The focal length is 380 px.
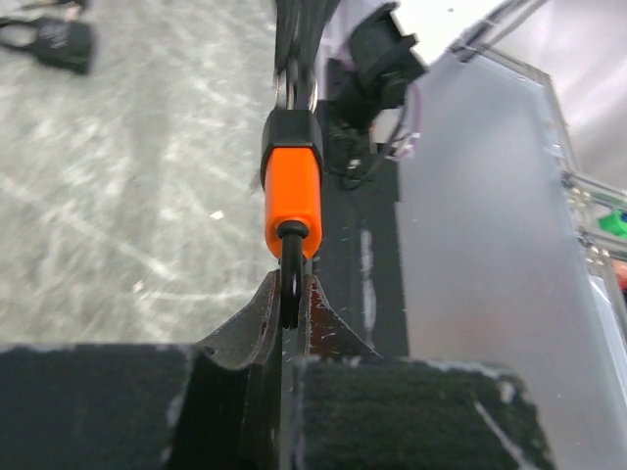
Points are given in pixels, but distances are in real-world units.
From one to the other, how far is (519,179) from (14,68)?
28.05 inches

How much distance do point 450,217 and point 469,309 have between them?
132mm

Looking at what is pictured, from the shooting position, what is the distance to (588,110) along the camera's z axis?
1035 millimetres

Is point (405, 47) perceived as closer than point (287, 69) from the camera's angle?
No

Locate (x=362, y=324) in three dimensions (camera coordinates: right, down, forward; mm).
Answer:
(56, 95, 420)

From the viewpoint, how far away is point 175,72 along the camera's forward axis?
44.9 centimetres

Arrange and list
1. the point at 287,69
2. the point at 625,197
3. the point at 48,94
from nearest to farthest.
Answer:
the point at 287,69, the point at 48,94, the point at 625,197

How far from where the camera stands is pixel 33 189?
1.112 ft

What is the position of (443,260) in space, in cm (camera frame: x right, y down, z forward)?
(17.3, 3.1, 50.6)

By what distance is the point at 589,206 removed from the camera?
713 mm

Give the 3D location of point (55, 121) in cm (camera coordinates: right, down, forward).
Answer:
(-25.0, -11.3, 36.9)

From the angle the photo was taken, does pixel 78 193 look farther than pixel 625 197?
No

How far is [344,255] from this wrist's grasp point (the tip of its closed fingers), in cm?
30.0

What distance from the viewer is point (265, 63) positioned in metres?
0.516

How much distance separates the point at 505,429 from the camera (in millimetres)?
30

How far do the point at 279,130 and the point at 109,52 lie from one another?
402 mm

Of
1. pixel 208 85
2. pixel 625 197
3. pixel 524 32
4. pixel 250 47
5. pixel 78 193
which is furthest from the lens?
pixel 524 32

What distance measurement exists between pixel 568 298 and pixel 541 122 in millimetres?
377

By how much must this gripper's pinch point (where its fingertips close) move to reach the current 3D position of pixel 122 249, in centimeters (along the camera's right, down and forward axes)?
(-16.8, -0.7, 20.2)

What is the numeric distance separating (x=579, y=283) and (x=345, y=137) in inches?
17.90

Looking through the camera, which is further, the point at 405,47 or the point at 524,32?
the point at 524,32

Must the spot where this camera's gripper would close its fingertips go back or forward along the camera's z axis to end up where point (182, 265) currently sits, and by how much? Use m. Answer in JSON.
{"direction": "forward", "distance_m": 0.218}

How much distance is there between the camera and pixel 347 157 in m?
0.493

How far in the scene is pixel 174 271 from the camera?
0.362 meters

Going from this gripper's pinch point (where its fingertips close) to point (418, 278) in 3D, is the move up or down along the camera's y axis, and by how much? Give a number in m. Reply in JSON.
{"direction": "down", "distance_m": 0.033}

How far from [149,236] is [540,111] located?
0.799 meters

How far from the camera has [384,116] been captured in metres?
0.572
